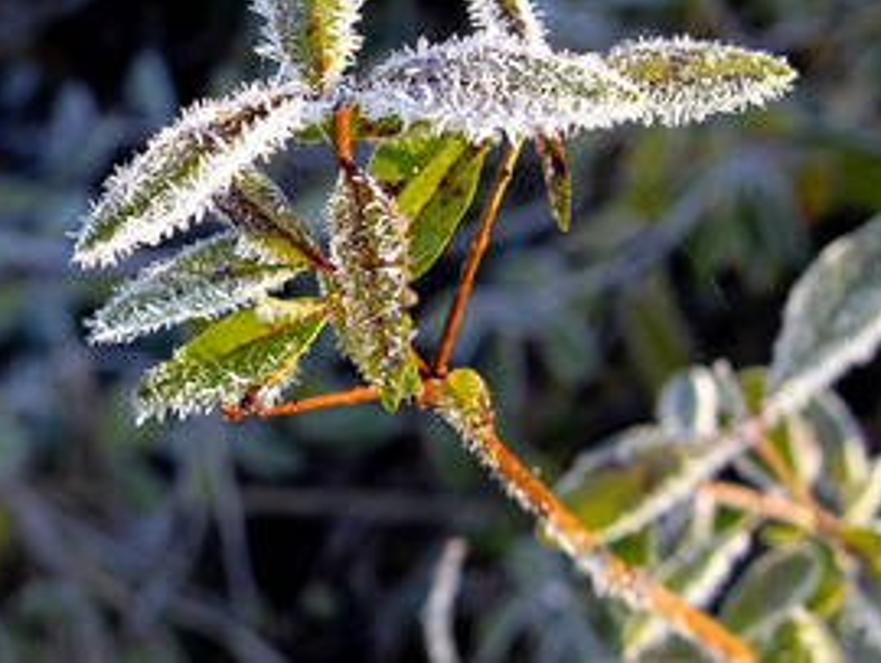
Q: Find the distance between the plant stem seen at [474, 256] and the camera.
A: 28.0 cm.
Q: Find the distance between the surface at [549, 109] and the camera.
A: 25.0 cm.
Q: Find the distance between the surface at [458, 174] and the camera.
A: 28.5 cm.
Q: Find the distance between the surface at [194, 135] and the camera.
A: 25.8 cm.
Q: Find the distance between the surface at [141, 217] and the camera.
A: 25.4 cm.
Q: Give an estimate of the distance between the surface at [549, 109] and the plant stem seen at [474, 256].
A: 3.5 cm.
